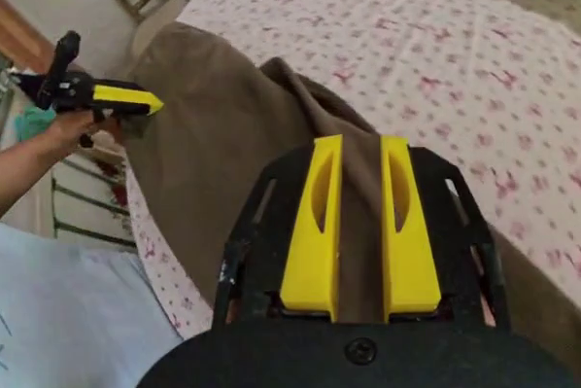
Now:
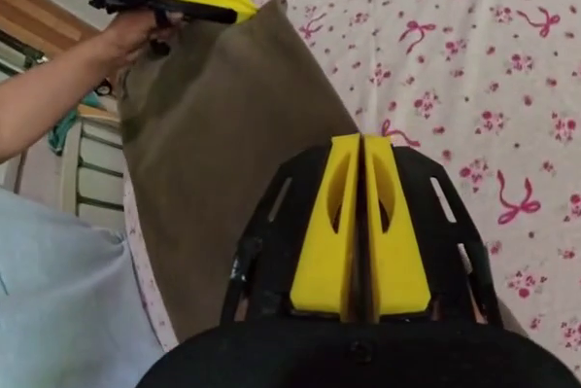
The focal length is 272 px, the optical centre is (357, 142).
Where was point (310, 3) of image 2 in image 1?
[339, 54]
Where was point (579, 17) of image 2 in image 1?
[528, 76]
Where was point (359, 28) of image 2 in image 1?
[386, 78]
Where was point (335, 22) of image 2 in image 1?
[366, 72]
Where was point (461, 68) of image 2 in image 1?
[461, 110]
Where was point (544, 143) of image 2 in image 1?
[513, 150]
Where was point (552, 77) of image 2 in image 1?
[514, 113]
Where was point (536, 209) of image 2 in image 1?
[515, 186]
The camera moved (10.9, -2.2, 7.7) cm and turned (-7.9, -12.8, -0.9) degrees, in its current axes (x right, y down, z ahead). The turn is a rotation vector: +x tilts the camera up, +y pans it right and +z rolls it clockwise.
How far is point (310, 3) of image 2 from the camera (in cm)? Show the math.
In image 1: (339, 54)
Lens distortion: too large to triangulate
Depth ≈ 27.3 cm
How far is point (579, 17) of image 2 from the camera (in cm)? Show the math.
In image 1: (528, 76)
Lens distortion: too large to triangulate
Depth ≈ 14.6 cm
